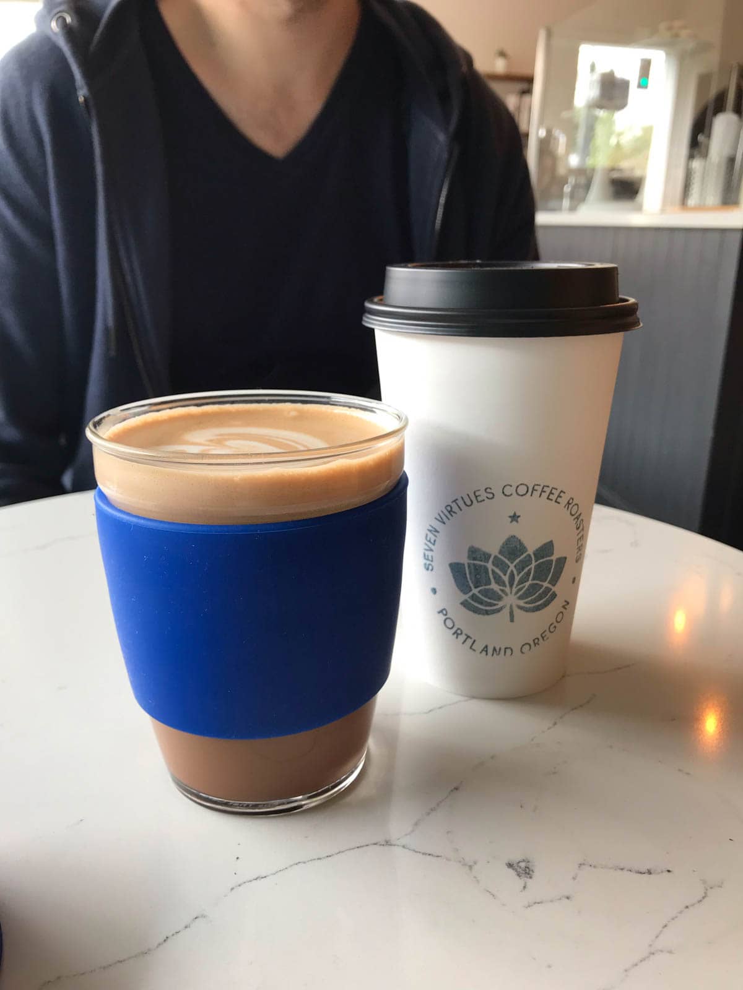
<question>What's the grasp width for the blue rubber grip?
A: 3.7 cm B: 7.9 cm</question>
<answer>B: 7.9 cm</answer>
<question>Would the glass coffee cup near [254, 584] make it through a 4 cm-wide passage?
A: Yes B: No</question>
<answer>B: No</answer>
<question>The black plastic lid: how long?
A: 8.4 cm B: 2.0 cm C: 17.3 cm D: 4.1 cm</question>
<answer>A: 8.4 cm</answer>
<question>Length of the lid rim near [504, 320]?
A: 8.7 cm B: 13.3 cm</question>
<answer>A: 8.7 cm</answer>
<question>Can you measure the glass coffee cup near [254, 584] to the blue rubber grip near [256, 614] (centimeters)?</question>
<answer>0.9 cm</answer>
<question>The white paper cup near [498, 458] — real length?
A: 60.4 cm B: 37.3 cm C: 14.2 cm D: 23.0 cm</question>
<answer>C: 14.2 cm</answer>
